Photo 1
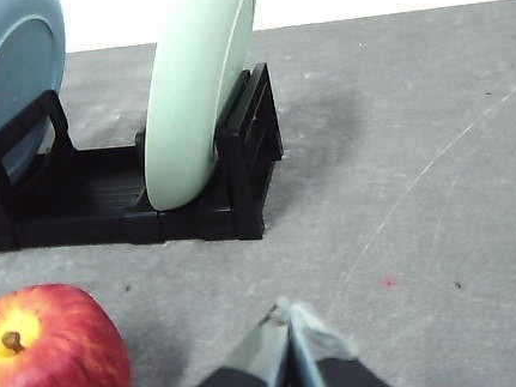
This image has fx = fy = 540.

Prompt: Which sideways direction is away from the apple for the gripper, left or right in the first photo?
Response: right

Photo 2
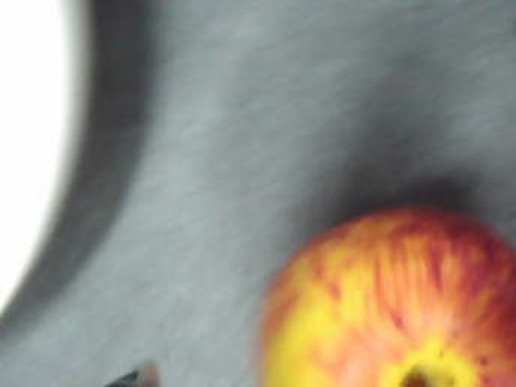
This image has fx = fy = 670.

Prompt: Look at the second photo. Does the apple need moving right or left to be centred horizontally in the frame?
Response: left

